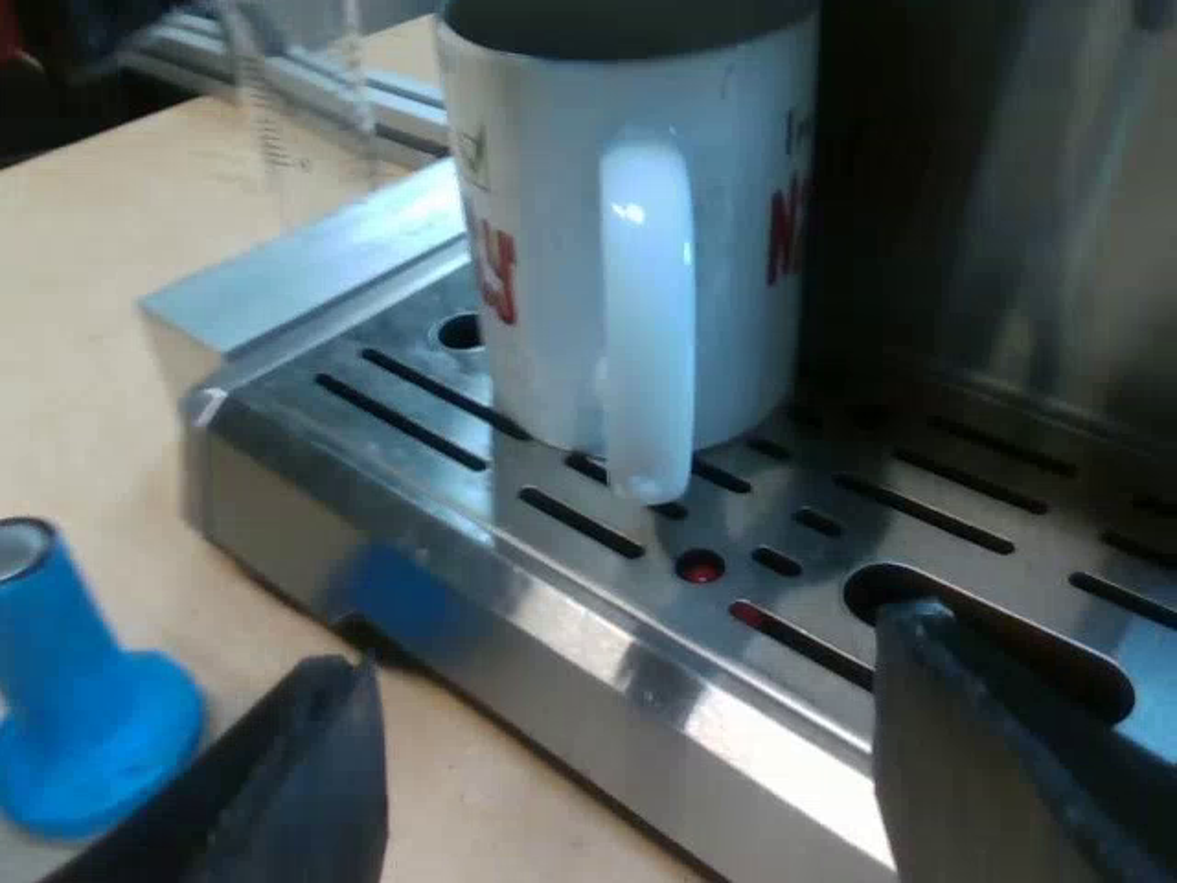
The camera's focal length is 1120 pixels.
**Question:** To grasp the white loop handle, what opening width is needed?
Options: 0.016m | 0.033m
**Answer:** 0.016m

**Question:** What depth would a depth sensor at the camera report for the blue plastic tamper?
Options: 0.116m | 0.549m | 0.252m | 1.195m
**Answer:** 0.252m

**Question:** closest to cam between the dark espresso machine and the white loop handle?
Options: the white loop handle | the dark espresso machine
**Answer:** the white loop handle

**Question:** longest dimension the white loop handle
Options: 0.069m | 0.035m
**Answer:** 0.069m

**Question:** I'm wondering how far the white loop handle seen at (650, 315) is from the blue plastic tamper seen at (74, 699).
Options: 0.158m | 0.084m
**Answer:** 0.158m

